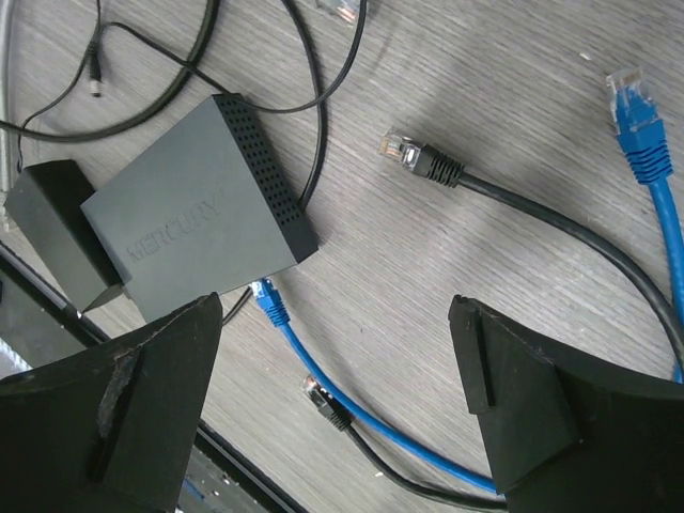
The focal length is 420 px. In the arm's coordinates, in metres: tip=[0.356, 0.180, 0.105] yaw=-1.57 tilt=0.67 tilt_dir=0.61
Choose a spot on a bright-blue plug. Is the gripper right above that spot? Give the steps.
Bright-blue plug: at (642, 139)
Where the gripper would land: (408, 239)
Gap right in the image ≈ 0.093 m
Gap up in the image ≈ 0.057 m
Image right, in the arm's axes = (cos(yaw), sin(yaw)) = (cos(-1.57), sin(-1.57)) = (0.001, -1.000)
Image up, in the arm's axes = (-sin(yaw), cos(yaw)) = (1.000, 0.001)
Move = gap right × image right + gap up × image up = 0.093 × (0.001, -1.000) + 0.057 × (1.000, 0.001) = (0.057, -0.093) m
Goal = tip + move = (0.356, 0.180) + (0.057, -0.093) = (0.413, 0.087) m
Distance to move = √(0.057² + (-0.093)²) = 0.109 m
Lined up (within 0.02 m)? 0.109 ≥ 0.02, so no
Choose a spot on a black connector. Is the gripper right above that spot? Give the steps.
Black connector: at (338, 416)
Where the gripper would land: (408, 239)
Gap right in the image ≈ -0.041 m
Gap up in the image ≈ -0.131 m
Image right, in the arm's axes = (cos(yaw), sin(yaw)) = (cos(-1.57), sin(-1.57)) = (0.001, -1.000)
Image up, in the arm's axes = (-sin(yaw), cos(yaw)) = (1.000, 0.001)
Move = gap right × image right + gap up × image up = -0.041 × (0.001, -1.000) + (-0.131) × (1.000, 0.001) = (-0.131, 0.041) m
Goal = tip + move = (0.356, 0.180) + (-0.131, 0.041) = (0.225, 0.221) m
Distance to move = √((-0.131)² + 0.041²) = 0.137 m
Lined up (within 0.02 m)? 0.137 ≥ 0.02, so no
